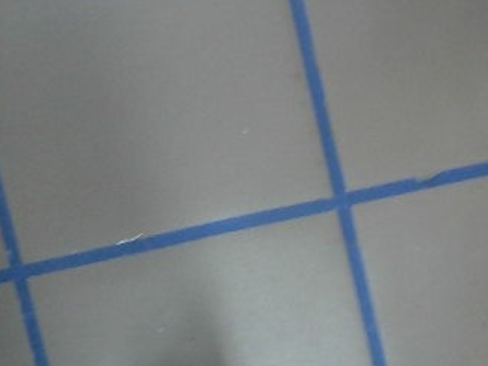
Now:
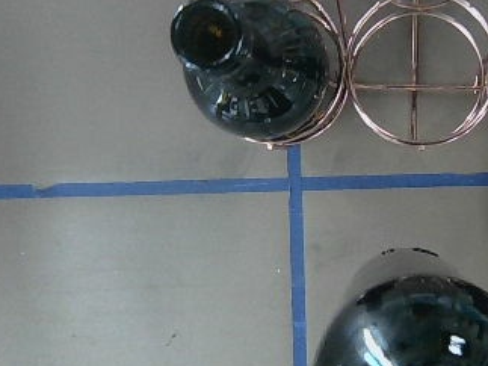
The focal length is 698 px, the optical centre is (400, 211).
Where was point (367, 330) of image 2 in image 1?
out of view
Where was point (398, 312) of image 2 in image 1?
out of view
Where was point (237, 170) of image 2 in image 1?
out of view
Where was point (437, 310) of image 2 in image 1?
out of view
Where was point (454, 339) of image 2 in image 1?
out of view
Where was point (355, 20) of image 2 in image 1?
out of view
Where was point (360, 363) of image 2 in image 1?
out of view
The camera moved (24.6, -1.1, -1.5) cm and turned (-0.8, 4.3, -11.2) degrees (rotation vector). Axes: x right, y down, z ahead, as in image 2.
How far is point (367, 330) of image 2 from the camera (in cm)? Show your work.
Match in image 1: out of view, so can't triangulate
Depth ≈ 21.2 cm
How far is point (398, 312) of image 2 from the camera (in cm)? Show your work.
Match in image 1: out of view, so can't triangulate
Depth ≈ 21.3 cm
